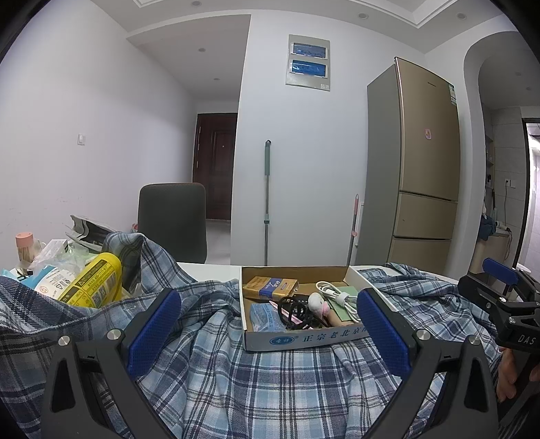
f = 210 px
point <182, 92> depth (from camera) - 2.85 m
farther from lens, point <217, 115> or point <106, 126> - point <217, 115>
point <177, 269> or point <98, 252> in front - point <177, 269>
point <114, 114> camera depth - 1.42 m
distance camera to point <181, 249> - 1.06 m
